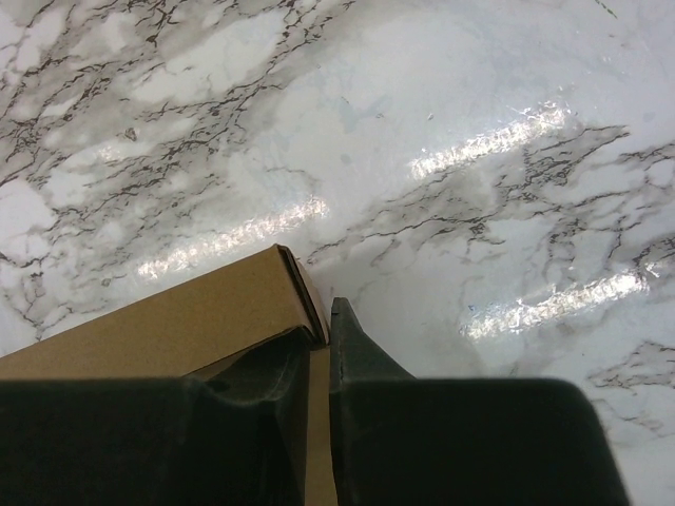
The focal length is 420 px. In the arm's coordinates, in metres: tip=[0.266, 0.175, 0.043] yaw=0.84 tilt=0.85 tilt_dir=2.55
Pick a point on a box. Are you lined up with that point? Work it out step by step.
Box: pixel (191, 329)
Spot straight below the gripper: (337, 298)
Gap right in the image ≈ -0.020 m
Gap up in the image ≈ 0.004 m
Image right, in the arm's axes = (cos(yaw), sin(yaw)) = (cos(0.84), sin(0.84)) = (0.667, 0.745)
Image up, in the arm's axes = (-sin(yaw), cos(yaw)) = (-0.745, 0.667)
Move = gap right · image right + gap up · image up = -0.020 · (0.667, 0.745) + 0.004 · (-0.745, 0.667) = (-0.016, -0.012) m
Goal = tip + move = (0.266, 0.175) + (-0.016, -0.012) = (0.250, 0.163) m
Distance to move = √((-0.016)² + (-0.012)²) = 0.02000 m
Lined up (within 0.02 m)? 0.02000 ≥ 0.02, so no
